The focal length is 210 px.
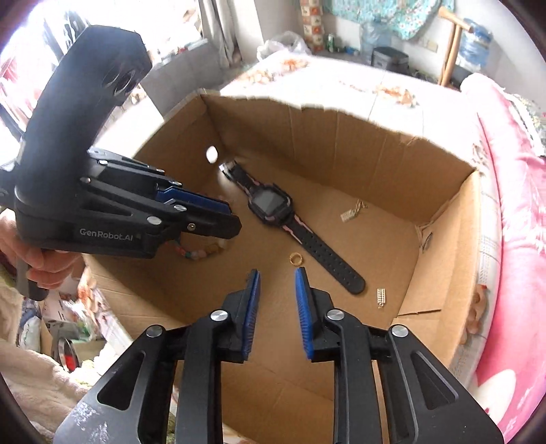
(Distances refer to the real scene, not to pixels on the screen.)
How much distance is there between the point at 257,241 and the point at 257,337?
0.374ft

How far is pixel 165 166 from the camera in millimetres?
235

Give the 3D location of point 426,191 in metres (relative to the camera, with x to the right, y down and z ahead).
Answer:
(0.153, -0.033, 0.171)

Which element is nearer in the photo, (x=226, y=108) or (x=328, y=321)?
(x=328, y=321)

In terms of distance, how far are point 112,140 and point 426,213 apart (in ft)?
7.050

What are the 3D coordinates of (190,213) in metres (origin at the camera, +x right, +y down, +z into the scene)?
(-0.056, -0.007, 0.130)

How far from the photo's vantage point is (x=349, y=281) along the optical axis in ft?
0.697

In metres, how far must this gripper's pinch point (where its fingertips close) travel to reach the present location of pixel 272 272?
0.110

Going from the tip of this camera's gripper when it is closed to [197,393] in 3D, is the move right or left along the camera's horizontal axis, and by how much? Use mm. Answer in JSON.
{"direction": "left", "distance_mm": 22}

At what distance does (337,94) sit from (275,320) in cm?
41.9

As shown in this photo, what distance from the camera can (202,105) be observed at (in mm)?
234

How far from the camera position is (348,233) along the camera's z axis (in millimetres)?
236

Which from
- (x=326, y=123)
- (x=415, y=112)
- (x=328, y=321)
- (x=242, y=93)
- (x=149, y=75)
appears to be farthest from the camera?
(x=149, y=75)

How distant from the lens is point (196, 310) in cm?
23.1

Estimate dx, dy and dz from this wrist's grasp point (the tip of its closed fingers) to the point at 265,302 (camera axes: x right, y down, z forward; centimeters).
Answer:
(-1.2, 5.1, 9.5)

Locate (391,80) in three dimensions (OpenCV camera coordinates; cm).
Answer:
(29.1, -35.7, 37.2)

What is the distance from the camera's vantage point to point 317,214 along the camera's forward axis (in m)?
0.253

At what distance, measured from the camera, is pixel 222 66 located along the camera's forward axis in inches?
48.73

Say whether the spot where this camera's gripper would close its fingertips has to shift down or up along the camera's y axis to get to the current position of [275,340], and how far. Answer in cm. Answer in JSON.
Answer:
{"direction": "down", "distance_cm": 9.0}

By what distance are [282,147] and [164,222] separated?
183mm

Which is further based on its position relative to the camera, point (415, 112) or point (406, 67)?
point (406, 67)

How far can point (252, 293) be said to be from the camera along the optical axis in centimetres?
9.6

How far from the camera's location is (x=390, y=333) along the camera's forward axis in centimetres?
6.2

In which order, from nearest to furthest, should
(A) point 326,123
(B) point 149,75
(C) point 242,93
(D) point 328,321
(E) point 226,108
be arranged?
(D) point 328,321 → (A) point 326,123 → (E) point 226,108 → (C) point 242,93 → (B) point 149,75

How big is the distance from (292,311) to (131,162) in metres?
0.216

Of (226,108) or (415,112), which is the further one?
(415,112)

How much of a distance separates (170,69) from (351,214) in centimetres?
152.1
